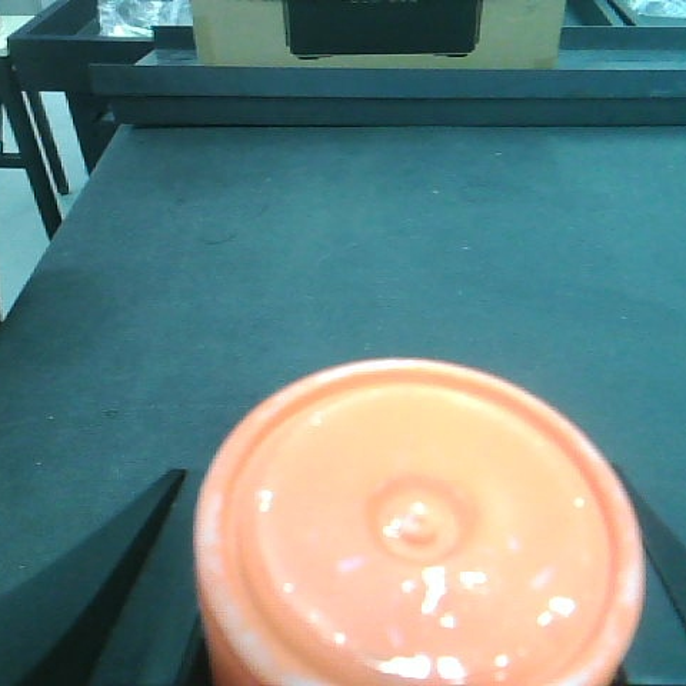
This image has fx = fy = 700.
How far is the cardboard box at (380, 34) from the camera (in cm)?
87.5
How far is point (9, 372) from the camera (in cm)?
58.6
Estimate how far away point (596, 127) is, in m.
0.959
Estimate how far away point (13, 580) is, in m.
0.434
